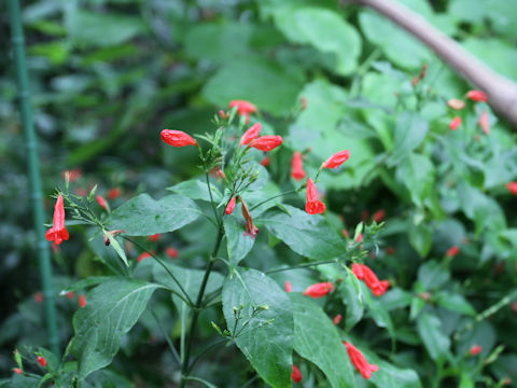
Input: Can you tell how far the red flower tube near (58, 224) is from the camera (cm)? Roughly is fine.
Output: 38 cm
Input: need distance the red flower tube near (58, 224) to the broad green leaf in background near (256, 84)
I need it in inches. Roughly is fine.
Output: 15 in
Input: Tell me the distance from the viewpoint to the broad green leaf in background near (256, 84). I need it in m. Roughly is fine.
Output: 0.74 m
